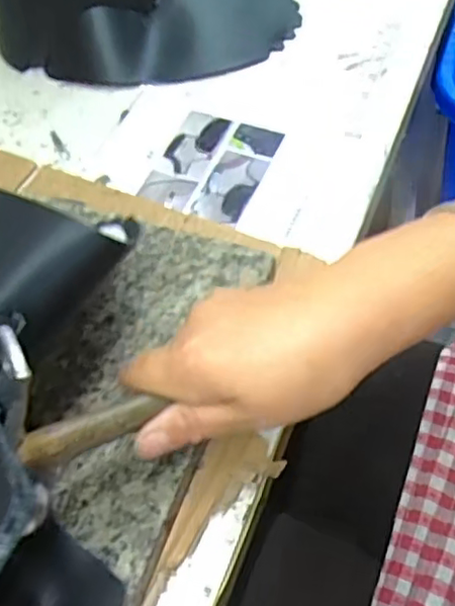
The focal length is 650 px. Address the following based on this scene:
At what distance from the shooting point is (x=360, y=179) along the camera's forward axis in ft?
1.637

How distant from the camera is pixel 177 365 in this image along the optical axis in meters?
0.298

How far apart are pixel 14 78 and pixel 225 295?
0.387 meters

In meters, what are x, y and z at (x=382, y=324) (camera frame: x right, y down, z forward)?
(0.070, 0.010, 0.288)

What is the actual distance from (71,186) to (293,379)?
0.298m

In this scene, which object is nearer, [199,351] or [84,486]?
[199,351]

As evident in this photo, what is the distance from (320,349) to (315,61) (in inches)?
14.59

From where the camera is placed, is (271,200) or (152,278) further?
(271,200)

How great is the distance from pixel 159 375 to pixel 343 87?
36.2 centimetres

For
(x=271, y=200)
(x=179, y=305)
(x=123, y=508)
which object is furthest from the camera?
(x=271, y=200)

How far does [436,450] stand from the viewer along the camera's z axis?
444 millimetres

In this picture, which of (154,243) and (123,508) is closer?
(123,508)

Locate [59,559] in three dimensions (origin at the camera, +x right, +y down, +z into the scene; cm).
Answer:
(-8.2, 12.7, 32.9)

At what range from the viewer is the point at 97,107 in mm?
557

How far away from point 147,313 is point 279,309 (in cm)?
13.0

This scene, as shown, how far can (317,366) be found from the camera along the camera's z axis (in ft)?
0.943

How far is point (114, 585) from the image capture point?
1.038 feet

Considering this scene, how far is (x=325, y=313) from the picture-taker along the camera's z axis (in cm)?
29.0

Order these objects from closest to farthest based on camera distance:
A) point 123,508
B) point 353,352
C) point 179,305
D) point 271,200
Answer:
1. point 353,352
2. point 123,508
3. point 179,305
4. point 271,200

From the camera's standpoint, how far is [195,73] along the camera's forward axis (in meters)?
0.586

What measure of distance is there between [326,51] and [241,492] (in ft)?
1.307

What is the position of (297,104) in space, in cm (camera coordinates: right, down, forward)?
(5.9, -16.3, 53.8)

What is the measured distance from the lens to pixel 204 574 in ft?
1.133
